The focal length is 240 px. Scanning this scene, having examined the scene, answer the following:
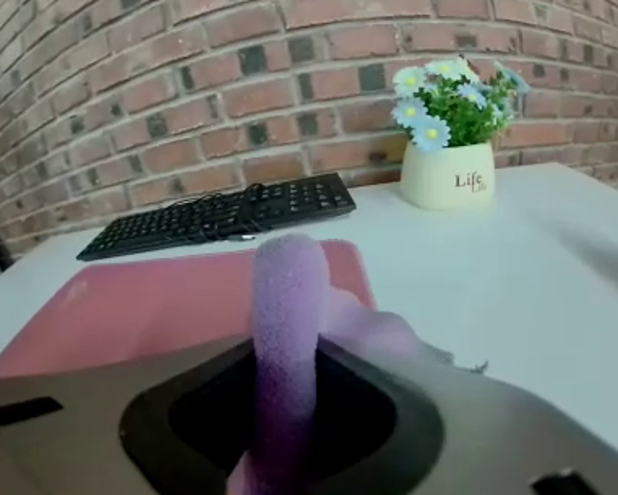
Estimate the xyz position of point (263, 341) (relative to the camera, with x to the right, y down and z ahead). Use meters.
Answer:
(-0.017, 0.036, 0.091)

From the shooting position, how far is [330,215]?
294 millimetres

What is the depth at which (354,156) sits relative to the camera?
15.45 inches

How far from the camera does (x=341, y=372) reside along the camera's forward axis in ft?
0.27

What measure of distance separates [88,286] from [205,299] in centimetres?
19.6

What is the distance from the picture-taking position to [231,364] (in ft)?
0.25

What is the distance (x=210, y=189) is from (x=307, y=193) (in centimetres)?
20.0

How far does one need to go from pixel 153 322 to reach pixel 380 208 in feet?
0.95

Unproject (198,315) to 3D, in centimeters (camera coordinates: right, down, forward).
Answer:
(-9.5, 6.2, 20.1)

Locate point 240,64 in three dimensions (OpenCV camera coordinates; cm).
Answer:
(-10.2, -27.9, 30.1)

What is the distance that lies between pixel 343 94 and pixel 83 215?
611 millimetres

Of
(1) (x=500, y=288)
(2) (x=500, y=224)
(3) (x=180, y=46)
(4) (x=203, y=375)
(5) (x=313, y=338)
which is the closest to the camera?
(4) (x=203, y=375)

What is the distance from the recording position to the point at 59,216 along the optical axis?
43.1cm

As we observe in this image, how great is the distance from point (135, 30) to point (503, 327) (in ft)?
1.94

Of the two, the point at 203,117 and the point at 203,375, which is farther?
the point at 203,117

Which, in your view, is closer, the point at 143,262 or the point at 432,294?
the point at 432,294

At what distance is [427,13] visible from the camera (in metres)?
0.26

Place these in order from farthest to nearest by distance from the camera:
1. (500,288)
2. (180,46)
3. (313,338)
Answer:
(180,46) → (500,288) → (313,338)

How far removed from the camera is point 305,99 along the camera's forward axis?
1.110 feet

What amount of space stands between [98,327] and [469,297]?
0.33 meters

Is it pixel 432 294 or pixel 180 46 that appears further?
pixel 180 46

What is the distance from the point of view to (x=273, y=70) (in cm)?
31.1

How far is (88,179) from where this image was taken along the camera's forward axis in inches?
15.23
